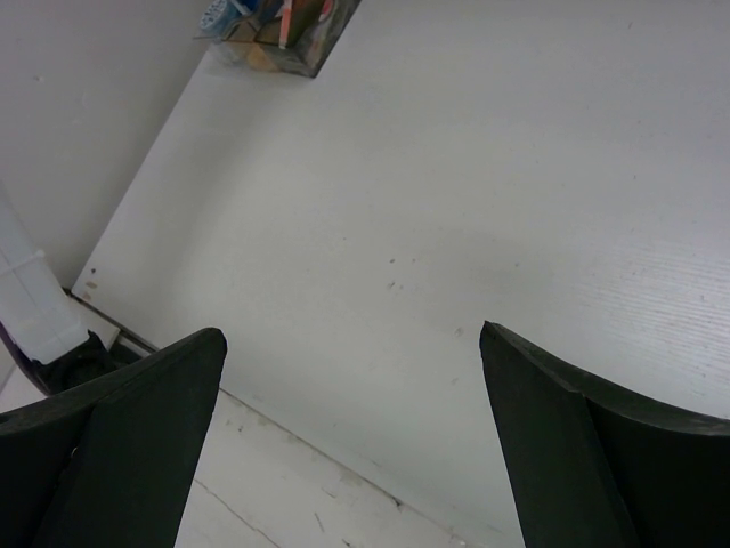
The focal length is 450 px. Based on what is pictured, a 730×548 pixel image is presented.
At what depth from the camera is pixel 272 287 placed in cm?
54.2

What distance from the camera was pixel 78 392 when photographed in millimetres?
92

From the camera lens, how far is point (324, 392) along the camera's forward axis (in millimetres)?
464

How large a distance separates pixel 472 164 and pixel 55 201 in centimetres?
64.6

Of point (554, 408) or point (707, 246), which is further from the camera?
point (707, 246)

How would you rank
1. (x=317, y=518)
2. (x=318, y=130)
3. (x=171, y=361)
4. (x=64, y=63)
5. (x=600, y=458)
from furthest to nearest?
1. (x=64, y=63)
2. (x=318, y=130)
3. (x=317, y=518)
4. (x=171, y=361)
5. (x=600, y=458)

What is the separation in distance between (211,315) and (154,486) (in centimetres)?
49.2

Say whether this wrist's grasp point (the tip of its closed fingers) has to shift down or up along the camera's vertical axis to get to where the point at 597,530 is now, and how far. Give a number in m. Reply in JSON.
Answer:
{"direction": "down", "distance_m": 0.024}

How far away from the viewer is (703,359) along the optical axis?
0.337 meters

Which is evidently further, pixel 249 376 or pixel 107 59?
pixel 107 59

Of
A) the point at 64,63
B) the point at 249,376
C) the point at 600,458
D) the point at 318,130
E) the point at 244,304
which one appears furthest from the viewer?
the point at 64,63

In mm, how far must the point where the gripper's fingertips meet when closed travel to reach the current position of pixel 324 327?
346

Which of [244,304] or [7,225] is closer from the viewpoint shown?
[7,225]

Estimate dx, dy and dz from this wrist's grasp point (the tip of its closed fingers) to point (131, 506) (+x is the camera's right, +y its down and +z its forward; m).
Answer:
(-0.043, 0.028, -0.058)

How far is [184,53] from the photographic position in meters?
0.801

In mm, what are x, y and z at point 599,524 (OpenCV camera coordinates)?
(39, 41, 75)

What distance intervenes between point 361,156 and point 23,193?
0.521m

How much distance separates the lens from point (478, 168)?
477 millimetres

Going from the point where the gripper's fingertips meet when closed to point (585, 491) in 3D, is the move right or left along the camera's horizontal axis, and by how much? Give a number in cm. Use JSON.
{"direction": "right", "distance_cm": 4.4}

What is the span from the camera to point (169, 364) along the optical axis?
0.357 ft

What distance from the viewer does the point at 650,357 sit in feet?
1.152

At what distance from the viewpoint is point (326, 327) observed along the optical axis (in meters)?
0.490

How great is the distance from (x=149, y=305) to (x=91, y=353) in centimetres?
16.2

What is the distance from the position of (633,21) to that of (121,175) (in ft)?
2.533

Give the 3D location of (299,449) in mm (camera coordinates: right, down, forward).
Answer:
(-68, 173, 452)

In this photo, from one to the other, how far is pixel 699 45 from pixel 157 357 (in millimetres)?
535

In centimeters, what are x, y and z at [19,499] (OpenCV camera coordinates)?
(-4.9, 3.1, 6.3)
